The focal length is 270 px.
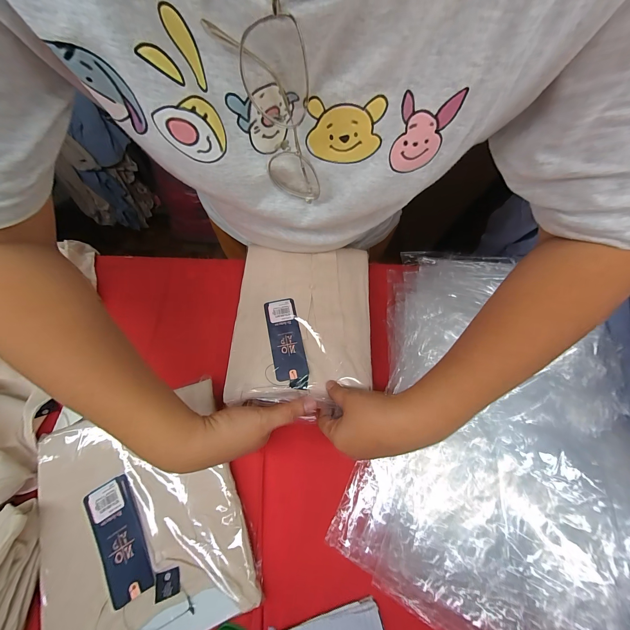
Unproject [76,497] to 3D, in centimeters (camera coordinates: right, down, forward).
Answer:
(-27.8, 21.3, 31.5)

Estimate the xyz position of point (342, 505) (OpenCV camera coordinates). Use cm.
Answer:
(3.5, 24.5, 34.6)

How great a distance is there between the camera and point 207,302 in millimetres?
461

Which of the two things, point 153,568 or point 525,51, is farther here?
point 153,568

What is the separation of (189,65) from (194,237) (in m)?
1.388

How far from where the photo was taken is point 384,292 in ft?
1.530

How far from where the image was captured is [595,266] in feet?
0.665

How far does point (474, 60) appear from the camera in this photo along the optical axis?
15.4cm

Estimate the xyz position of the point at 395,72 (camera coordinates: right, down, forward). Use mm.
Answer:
(51, -153, 170)

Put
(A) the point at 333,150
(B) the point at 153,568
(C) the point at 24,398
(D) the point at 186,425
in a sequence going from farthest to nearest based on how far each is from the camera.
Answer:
(C) the point at 24,398
(B) the point at 153,568
(D) the point at 186,425
(A) the point at 333,150

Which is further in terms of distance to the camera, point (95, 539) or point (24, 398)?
point (24, 398)

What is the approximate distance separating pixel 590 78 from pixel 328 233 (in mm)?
234

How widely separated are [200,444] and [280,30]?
0.300m

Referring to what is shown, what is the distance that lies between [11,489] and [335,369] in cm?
40.5

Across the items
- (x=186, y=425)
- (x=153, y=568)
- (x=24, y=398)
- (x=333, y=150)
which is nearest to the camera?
(x=333, y=150)

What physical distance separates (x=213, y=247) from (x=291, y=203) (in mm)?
1310

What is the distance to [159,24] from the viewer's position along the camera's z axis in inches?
5.73

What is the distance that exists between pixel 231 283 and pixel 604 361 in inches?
23.01

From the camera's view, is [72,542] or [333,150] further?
[72,542]

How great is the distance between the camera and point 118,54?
0.469ft

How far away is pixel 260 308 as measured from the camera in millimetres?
414

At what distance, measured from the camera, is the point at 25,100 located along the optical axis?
16.7cm

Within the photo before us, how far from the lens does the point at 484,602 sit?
0.275 m
